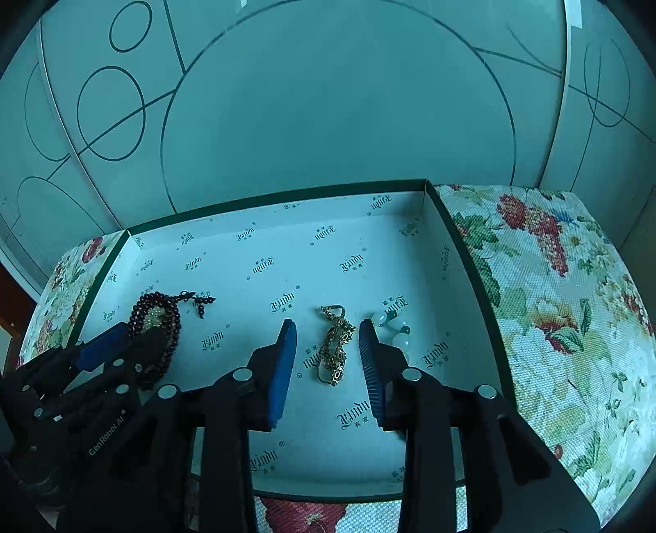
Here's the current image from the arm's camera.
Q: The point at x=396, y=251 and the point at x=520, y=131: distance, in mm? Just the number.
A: 257
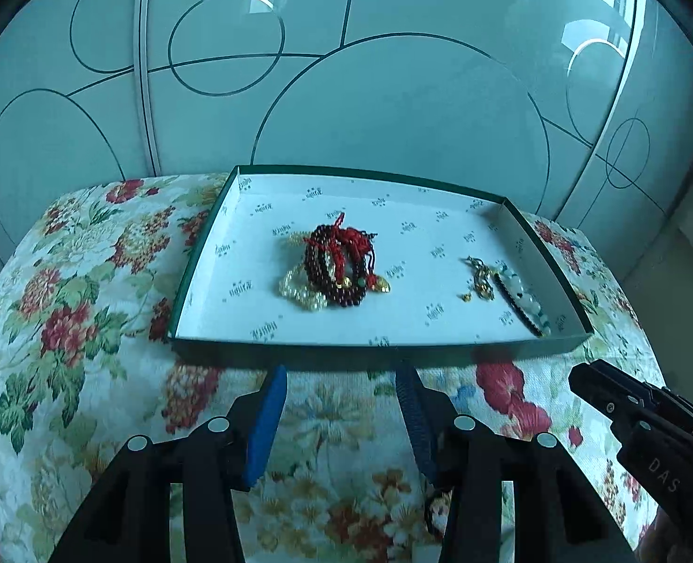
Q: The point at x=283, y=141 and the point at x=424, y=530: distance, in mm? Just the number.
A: 427
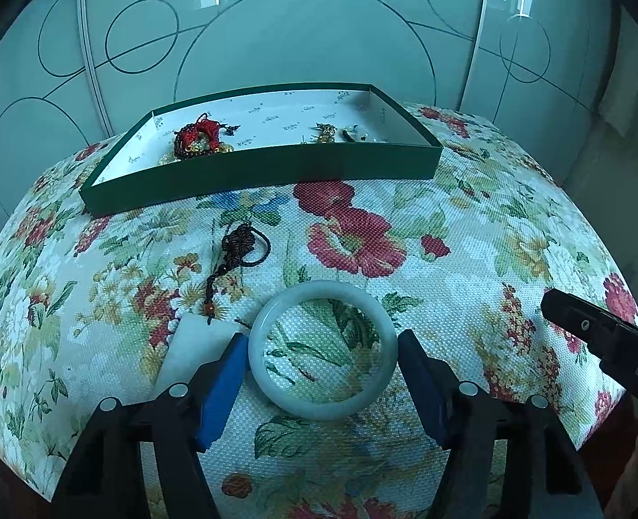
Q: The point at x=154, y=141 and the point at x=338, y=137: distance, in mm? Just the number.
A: 251
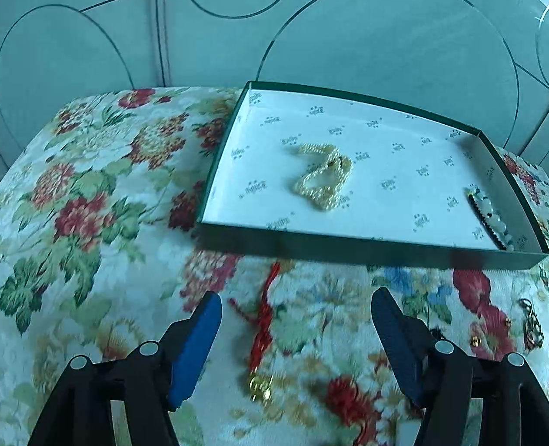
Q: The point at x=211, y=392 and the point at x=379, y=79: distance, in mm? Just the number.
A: 434
